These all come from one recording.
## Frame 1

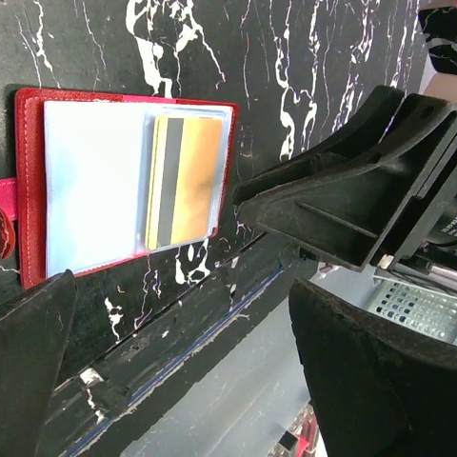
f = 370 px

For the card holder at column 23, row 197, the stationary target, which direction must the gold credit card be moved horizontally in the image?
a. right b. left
b.

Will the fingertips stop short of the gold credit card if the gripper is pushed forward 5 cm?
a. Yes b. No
a.

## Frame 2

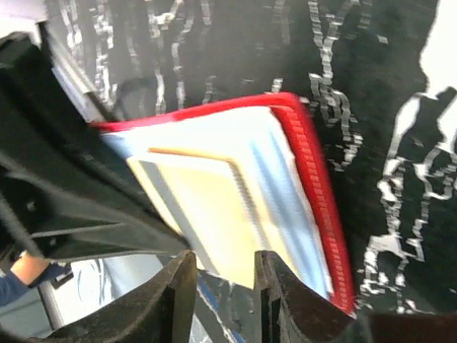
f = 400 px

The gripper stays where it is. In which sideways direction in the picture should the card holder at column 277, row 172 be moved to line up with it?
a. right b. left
b.

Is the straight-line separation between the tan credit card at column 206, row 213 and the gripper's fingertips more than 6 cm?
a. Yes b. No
b.

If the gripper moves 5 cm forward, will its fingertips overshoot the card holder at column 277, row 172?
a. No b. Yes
b.

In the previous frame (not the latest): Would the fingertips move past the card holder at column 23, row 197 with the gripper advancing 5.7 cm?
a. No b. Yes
b.

